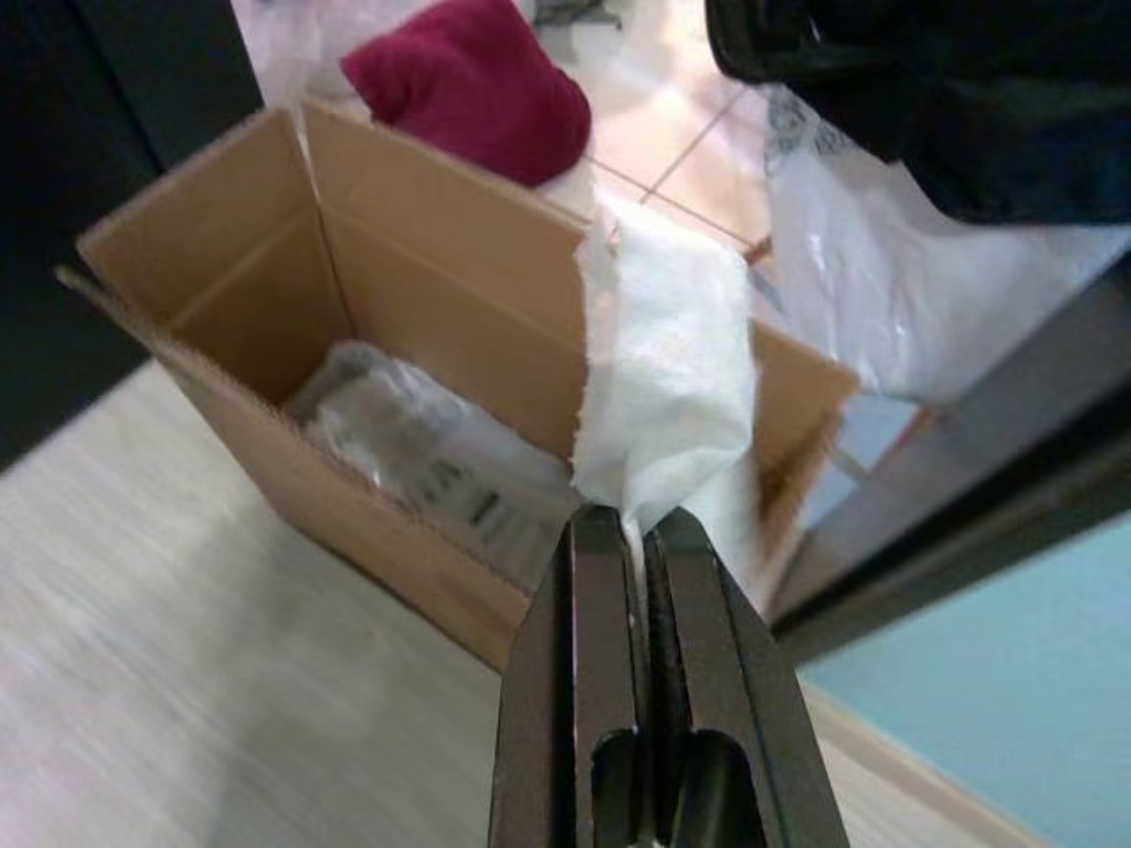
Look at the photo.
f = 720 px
<question>Not the length, the width: how wide is the white paper towel at (668, 387)? Report lengths in centimetres. Roughly is fine.</question>
<answer>About 2 cm</answer>
<question>What is the true 3D distance from the white plastic packet at (456, 467) to the white paper towel at (668, 387)? Report lengths in centimetres. Roughly is fine.</question>
<answer>About 54 cm</answer>
<question>Okay, and how long is the white paper towel at (668, 387)? Report lengths in centimetres. Roughly is fine.</question>
<answer>About 4 cm</answer>
<question>Checking: how far is the white plastic packet at (456, 467) from my camera right now? Report lengths in centimetres. Roughly is fine.</question>
<answer>About 62 cm</answer>
<question>What distance is the white paper towel at (668, 387) from the camera at? Report lengths in centimetres. Roughly is fine.</question>
<answer>About 9 cm</answer>
